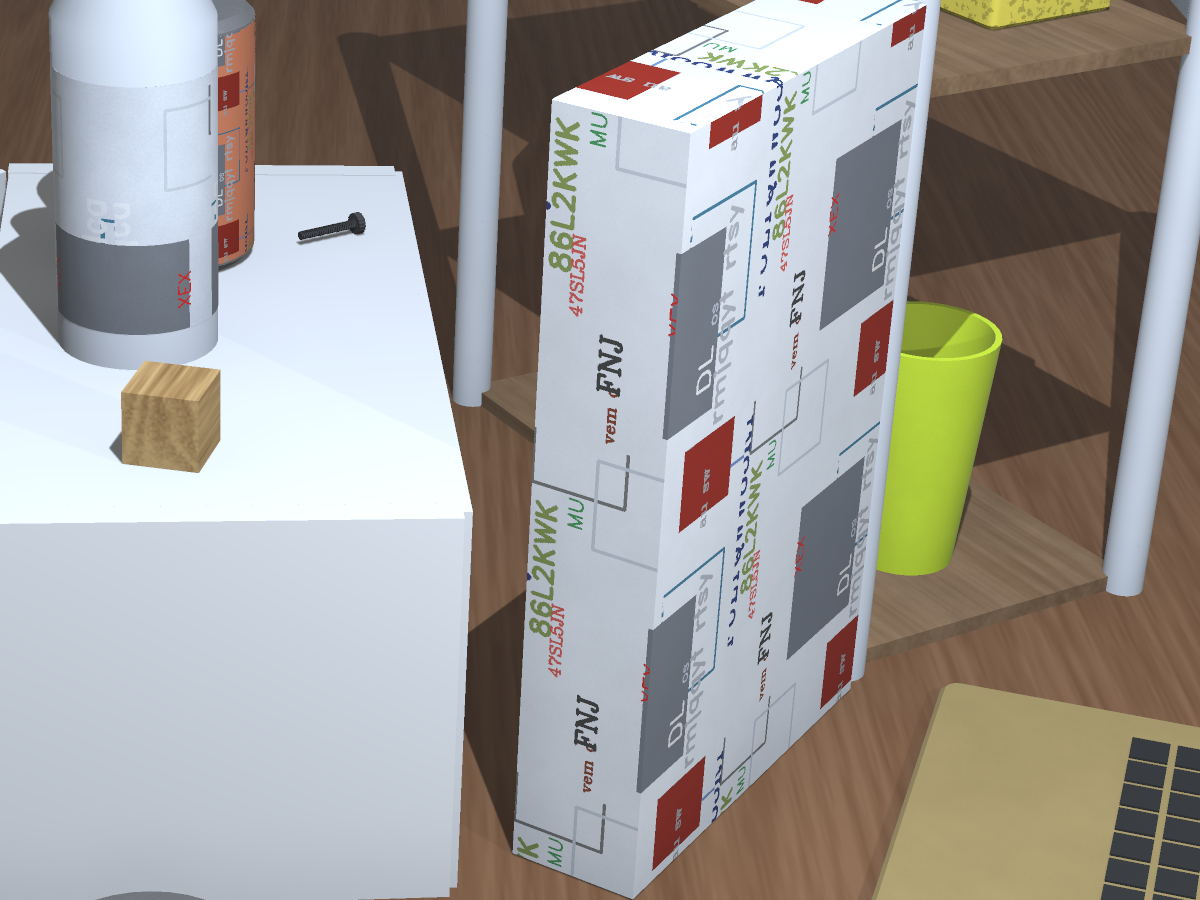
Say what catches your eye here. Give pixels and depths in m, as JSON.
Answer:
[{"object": "bolt", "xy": [352, 224], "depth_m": 1.228}, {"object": "cup", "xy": [934, 433], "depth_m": 1.262}]

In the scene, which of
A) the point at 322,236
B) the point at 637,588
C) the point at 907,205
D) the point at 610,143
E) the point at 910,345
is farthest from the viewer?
the point at 910,345

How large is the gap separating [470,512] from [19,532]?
158 mm

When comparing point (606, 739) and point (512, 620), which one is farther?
point (512, 620)

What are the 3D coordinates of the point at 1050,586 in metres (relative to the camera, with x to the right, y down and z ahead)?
(0.210, 0.064, 1.300)

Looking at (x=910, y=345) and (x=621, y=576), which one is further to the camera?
(x=910, y=345)

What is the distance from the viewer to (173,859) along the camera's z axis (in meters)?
1.037

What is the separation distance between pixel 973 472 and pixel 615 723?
1.431 ft

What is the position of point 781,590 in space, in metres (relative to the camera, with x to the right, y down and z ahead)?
(0.073, 0.056, 1.115)

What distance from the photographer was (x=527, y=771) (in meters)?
1.070

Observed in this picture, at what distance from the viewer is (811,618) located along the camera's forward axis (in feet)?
3.782

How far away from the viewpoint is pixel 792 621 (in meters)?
1.135

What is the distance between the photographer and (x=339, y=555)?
3.250ft

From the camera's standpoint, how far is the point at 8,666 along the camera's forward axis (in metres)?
0.992

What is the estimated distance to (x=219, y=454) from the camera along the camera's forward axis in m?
1.027

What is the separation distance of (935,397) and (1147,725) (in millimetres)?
177

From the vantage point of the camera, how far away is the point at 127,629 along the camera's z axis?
3.254ft

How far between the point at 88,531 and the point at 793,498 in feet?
0.936
